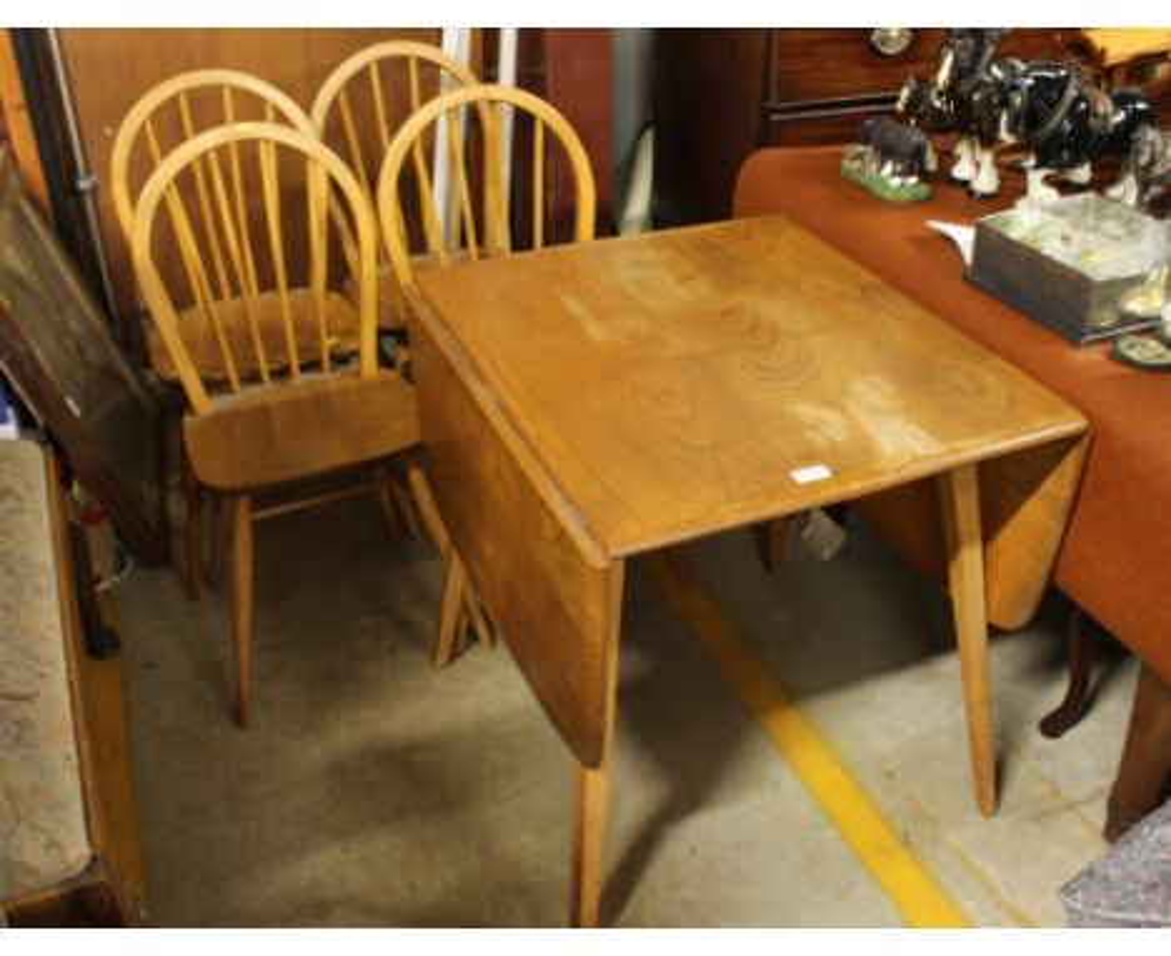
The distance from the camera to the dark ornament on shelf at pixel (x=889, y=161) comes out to 2.33 metres.
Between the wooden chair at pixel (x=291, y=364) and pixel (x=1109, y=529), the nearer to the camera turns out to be pixel (x=1109, y=529).
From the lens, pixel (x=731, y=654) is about 2.43 metres away.
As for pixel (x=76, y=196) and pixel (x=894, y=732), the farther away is pixel (x=76, y=196).
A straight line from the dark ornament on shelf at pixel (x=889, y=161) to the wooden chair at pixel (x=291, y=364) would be 0.84 metres long.
